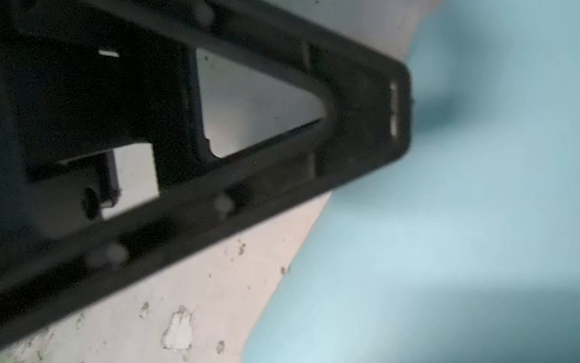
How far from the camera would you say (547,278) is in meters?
0.09

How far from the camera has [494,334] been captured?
10.1 centimetres

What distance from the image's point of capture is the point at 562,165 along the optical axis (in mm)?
96

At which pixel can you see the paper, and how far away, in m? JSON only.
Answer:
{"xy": [540, 203], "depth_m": 0.098}

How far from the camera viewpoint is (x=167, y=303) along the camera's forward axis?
0.730 feet

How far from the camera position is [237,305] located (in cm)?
18.5

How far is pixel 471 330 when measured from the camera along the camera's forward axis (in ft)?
0.34

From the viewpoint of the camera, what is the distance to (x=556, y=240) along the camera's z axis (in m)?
0.09

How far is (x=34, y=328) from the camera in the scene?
8.3cm
